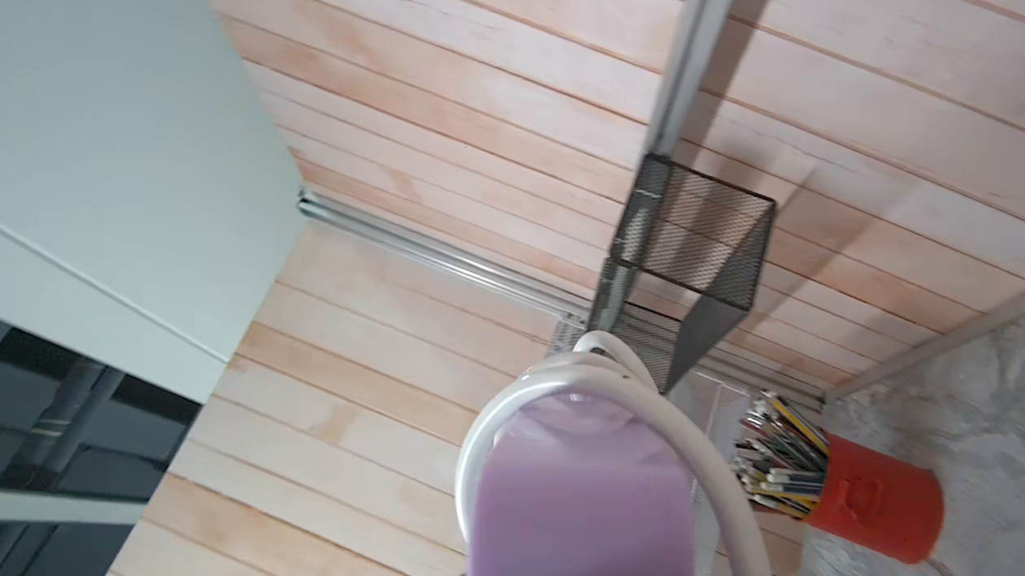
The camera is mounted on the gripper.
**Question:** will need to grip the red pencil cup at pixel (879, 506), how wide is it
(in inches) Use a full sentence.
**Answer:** The red pencil cup at pixel (879, 506) is roughly 4.7in across.

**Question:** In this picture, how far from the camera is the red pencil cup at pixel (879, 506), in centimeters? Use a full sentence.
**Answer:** The red pencil cup at pixel (879, 506) lies at roughly 52.1cm from the camera.

